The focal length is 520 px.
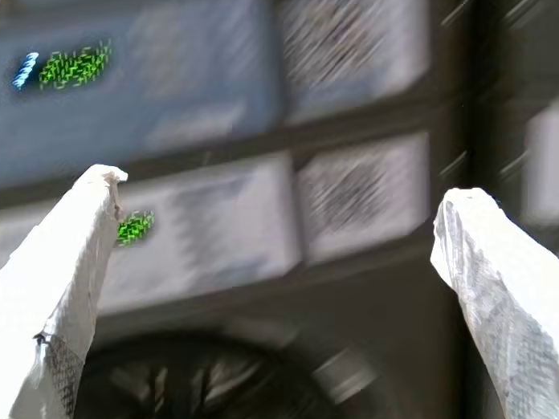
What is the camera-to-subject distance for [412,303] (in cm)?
51.5

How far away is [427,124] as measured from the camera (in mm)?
426

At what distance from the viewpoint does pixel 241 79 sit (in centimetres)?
37.1

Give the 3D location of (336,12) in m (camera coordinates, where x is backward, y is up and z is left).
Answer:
(-0.366, 0.135, -0.038)

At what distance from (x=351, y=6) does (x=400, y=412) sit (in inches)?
17.18

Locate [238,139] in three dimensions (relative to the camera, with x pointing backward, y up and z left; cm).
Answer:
(-39.0, 5.2, 3.1)

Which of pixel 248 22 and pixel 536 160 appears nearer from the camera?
pixel 248 22

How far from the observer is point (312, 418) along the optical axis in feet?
1.824

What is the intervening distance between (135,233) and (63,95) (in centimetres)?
11.6

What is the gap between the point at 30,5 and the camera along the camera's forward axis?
31.7 cm

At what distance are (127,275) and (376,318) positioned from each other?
240 mm

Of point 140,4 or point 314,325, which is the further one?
point 314,325

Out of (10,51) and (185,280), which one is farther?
(185,280)

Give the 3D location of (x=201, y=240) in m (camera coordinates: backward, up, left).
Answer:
(-0.419, -0.025, 0.064)

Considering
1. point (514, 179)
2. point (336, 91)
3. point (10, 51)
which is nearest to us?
point (10, 51)

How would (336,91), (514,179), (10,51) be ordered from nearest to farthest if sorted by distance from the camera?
(10,51)
(336,91)
(514,179)

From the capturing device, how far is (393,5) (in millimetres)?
374

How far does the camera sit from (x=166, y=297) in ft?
1.437

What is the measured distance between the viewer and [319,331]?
0.499 metres

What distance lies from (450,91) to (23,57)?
31.0cm

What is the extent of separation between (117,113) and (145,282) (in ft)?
0.474

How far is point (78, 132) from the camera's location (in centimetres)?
35.8

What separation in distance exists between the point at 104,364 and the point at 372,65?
0.341m
